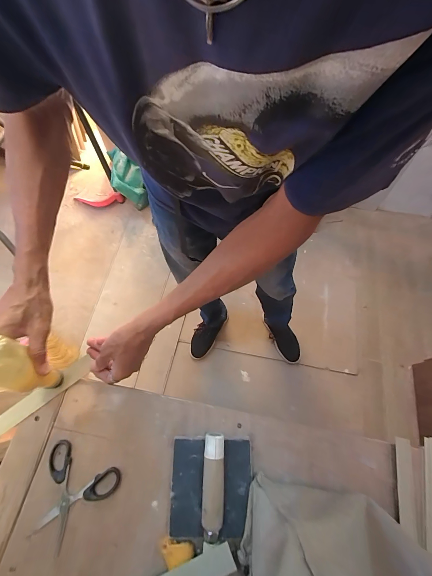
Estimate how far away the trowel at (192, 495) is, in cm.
36.7
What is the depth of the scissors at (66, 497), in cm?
38.4
